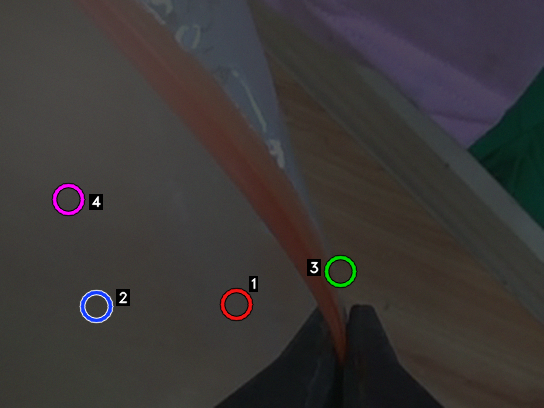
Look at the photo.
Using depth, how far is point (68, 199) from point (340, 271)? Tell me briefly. Just about 14.9 cm.
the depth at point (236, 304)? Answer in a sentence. Point (236, 304) sits about 38.6 cm away.
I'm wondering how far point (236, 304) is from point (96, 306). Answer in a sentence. It comes to 7.0 cm.
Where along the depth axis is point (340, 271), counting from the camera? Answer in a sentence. It's roughly 40.9 cm from the lens.
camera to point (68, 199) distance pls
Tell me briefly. About 37.0 cm.
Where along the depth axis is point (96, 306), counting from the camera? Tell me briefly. Roughly 36.4 cm from the viewpoint.
